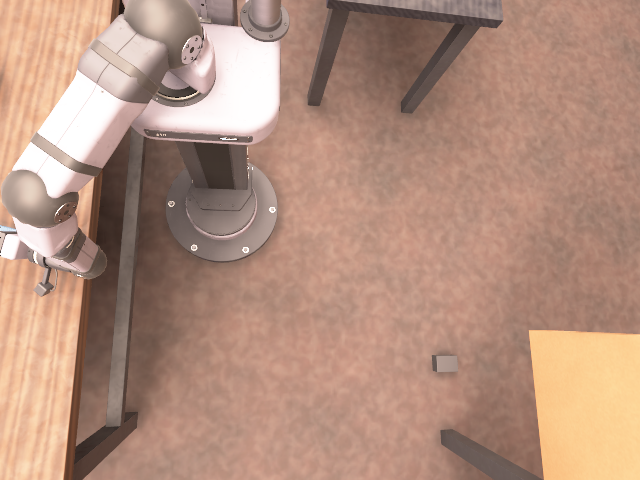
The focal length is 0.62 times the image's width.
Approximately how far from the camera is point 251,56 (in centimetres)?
72.0

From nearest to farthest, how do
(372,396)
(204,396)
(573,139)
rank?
(204,396) → (372,396) → (573,139)

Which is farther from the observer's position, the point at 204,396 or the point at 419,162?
the point at 419,162

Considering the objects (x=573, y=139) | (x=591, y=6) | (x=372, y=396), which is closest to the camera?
(x=372, y=396)

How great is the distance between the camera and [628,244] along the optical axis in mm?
2120

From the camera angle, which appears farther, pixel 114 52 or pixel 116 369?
pixel 116 369

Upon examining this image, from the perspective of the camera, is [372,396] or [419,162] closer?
[372,396]

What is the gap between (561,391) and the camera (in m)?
1.097

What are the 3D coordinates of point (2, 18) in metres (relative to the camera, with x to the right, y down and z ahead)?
(-0.803, -0.560, 1.017)

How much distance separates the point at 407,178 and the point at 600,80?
1.356 m

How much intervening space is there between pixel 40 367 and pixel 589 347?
51.15 inches

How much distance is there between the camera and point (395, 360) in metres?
1.803

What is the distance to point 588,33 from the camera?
234.6 cm

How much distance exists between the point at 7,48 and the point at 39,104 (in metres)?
0.170

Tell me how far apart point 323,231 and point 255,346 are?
59.1cm

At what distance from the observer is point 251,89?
0.708m

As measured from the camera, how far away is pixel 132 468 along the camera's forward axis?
155.7 cm

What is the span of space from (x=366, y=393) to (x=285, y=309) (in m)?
0.509

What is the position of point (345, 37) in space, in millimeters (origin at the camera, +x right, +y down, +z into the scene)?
(132, -1044, 2073)

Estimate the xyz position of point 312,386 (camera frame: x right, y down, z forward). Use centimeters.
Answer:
(-3.2, 62.8, 172.4)

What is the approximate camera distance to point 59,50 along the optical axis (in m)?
1.025

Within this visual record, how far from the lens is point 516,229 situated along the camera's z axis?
79.82 inches

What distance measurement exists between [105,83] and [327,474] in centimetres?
166.8
